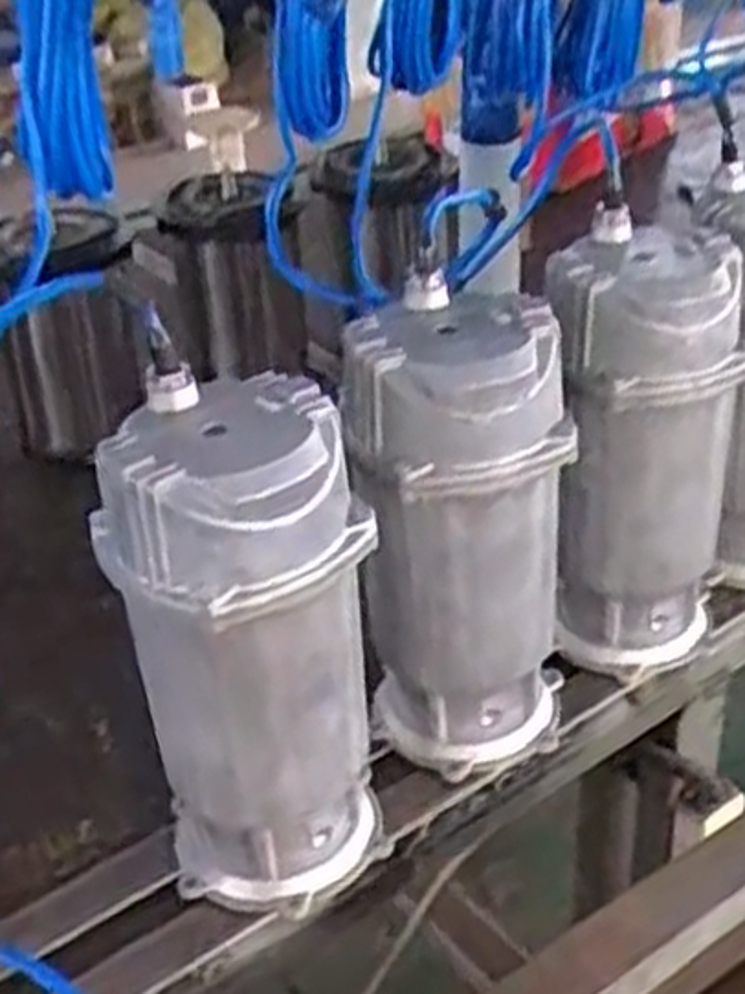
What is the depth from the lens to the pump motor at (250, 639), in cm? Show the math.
Opposite edges: (185, 367), (319, 894)
Physical size across the view ≈ 30.5 cm
Apparent size = √((319 − 185)² + (894 − 367)²) = 544 px
Focal length ≈ 1300 px
Distance = focal length × physical size / apparent size = 1300 × 30.5 / 544 = 72.9 cm
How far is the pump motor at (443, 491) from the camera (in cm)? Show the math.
Opposite edges: (427, 269), (487, 768)
Physical size across the view ≈ 31.7 cm
Apparent size = √((487 − 427)² + (768 − 269)²) = 503 px
Distance = focal length × physical size / apparent size = 1300 × 31.7 / 503 = 81.9 cm
